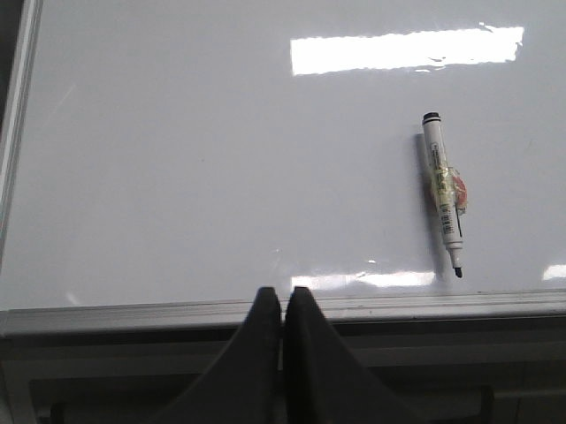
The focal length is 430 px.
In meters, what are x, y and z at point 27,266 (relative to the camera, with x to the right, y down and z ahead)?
(-0.198, 0.056, 0.342)

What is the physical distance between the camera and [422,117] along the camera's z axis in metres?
0.388

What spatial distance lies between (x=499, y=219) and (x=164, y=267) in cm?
27.7

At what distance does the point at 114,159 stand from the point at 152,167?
0.033 meters

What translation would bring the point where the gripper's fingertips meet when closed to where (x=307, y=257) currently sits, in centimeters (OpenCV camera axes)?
(2.0, 1.8, 23.5)

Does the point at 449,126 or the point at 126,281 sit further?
the point at 449,126

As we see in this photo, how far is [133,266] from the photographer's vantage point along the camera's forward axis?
0.344m

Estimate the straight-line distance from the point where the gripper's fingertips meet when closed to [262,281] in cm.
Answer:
23.2

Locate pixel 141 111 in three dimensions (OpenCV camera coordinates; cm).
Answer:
(-12.4, -7.2, 38.2)

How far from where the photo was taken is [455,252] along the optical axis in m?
0.335

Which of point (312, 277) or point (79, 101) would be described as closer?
point (312, 277)

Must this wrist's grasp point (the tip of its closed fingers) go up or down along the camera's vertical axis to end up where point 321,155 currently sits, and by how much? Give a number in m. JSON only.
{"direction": "up", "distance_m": 0.067}

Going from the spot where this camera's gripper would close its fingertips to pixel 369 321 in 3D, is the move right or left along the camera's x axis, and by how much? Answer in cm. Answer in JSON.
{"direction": "right", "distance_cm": 6.7}

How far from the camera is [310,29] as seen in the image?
0.413 m

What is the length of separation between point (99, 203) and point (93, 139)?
58mm

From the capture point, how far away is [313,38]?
0.410m

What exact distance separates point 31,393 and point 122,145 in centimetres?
22.6

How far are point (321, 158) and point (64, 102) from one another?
0.229m

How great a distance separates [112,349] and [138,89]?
0.715 ft

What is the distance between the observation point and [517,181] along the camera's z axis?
0.374 meters

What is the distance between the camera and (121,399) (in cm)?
38.7

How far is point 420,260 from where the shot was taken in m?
0.354

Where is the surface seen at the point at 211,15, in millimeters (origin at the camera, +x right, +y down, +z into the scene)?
(-68, -170, 417)

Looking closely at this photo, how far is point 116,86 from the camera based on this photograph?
389mm

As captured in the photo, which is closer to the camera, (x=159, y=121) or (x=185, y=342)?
(x=185, y=342)
